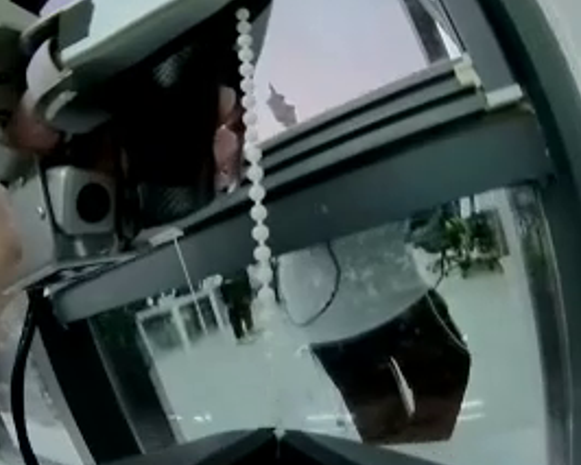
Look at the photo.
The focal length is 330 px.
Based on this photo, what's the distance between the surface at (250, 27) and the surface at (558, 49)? I'd say 268 mm.
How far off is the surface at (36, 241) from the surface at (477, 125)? I'd say 340 mm.
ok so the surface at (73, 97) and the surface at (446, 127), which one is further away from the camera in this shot The surface at (446, 127), by depth.
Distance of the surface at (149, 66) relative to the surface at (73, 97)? It comes to 34 mm.
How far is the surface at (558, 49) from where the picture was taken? Somewhere near 215 mm.
